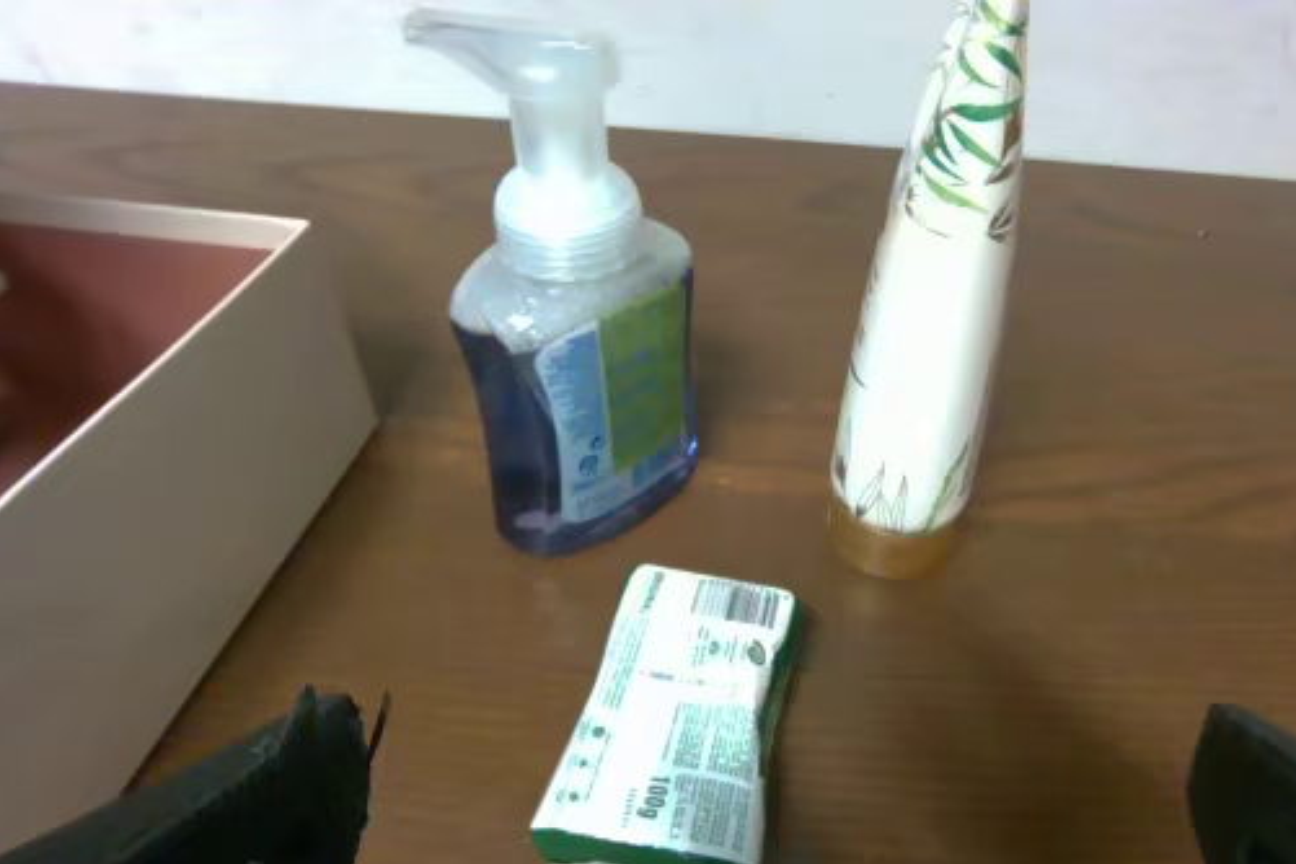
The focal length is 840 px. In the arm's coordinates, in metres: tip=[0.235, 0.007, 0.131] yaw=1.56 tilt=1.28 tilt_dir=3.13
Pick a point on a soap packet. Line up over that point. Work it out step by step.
Soap packet: pixel (645, 826)
Spot straight below the gripper: below the image
Gap right in the image ≈ -0.028 m
Gap up in the image ≈ 0.044 m
Image right, in the arm's axes = (cos(yaw), sin(yaw)) = (cos(1.56), sin(1.56)) = (0.011, 1.000)
Image up, in the arm's axes = (-sin(yaw), cos(yaw)) = (-1.000, 0.011)
Move = gap right × image right + gap up × image up = -0.028 × (0.011, 1.000) + 0.044 × (-1.000, 0.011) = (-0.044, -0.028) m
Goal = tip + move = (0.235, 0.007) + (-0.044, -0.028) = (0.191, -0.021) m
Length of the move = √((-0.044)² + (-0.028)²) = 0.052 m
Lined up before moving (within 0.02 m)? 0.052 ≥ 0.02, so no
